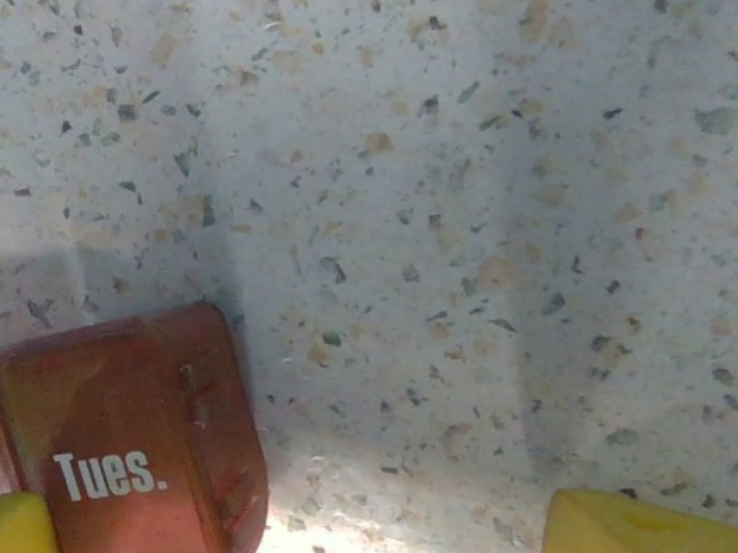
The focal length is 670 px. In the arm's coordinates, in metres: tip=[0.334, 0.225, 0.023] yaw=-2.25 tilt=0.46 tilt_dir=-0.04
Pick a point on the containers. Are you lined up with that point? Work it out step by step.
Containers: pixel (123, 477)
Going straight down, the gripper lands at: (318, 488)
Error right in the picture: about -0.021 m
Error up in the picture: about 0.009 m
Picture right, in the arm's axes = (cos(yaw), sin(yaw)) = (cos(-2.25), sin(-2.25)) = (-0.628, -0.778)
Picture up, in the arm's axes = (-sin(yaw), cos(yaw)) = (0.778, -0.628)
Move = error right * picture right + error up * picture up = -0.021 * (-0.628, -0.778) + 0.009 * (0.778, -0.628) = (0.020, 0.011) m
New position = tip + move = (0.334, 0.225) + (0.020, 0.011) = (0.354, 0.236) m
Distance to move = sqrt(0.020^2 + 0.011^2) = 0.023 m
Lined up (within 0.02 m)? 0.023 >= 0.02, so no
